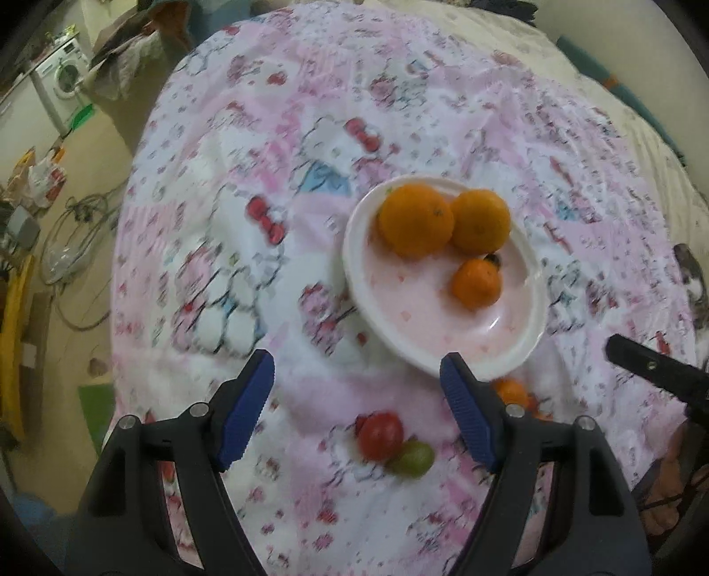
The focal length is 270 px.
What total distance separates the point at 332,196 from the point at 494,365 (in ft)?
0.64

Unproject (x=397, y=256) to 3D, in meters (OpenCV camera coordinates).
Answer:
(0.036, -0.024, 0.234)

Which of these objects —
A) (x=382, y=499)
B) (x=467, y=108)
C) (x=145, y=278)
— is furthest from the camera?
(x=467, y=108)

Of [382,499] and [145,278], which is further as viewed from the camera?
[145,278]

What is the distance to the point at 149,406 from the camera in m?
0.15

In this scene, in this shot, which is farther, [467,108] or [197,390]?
[467,108]

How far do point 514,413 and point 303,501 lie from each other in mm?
156

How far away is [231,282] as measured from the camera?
0.591ft

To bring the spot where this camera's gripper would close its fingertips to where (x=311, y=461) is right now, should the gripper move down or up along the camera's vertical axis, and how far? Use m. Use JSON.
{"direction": "down", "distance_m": 0.085}

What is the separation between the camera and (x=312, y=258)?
21.2cm

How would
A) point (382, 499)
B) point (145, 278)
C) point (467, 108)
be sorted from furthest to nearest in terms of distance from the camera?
point (467, 108) > point (145, 278) > point (382, 499)

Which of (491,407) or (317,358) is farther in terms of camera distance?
(317,358)

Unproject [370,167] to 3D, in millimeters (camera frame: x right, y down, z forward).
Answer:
(15, -119, 260)

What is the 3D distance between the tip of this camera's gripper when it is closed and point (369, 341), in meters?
0.07

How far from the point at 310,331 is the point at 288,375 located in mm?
36

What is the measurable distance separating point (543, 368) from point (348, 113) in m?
0.36

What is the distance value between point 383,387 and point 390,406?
1.5 cm

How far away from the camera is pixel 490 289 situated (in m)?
0.20

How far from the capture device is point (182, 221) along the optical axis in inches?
8.10

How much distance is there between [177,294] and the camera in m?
0.18

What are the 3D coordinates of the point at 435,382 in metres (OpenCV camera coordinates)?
(0.062, 0.077, 0.199)

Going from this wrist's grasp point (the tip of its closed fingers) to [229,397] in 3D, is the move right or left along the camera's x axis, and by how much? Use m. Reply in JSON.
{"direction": "left", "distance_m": 0.041}

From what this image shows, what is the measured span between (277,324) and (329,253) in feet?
0.23

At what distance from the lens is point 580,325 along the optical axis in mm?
220

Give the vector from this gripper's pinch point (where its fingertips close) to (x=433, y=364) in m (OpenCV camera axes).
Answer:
(0.053, 0.020, 0.045)

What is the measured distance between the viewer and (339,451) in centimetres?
16.6

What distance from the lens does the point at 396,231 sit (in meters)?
0.21
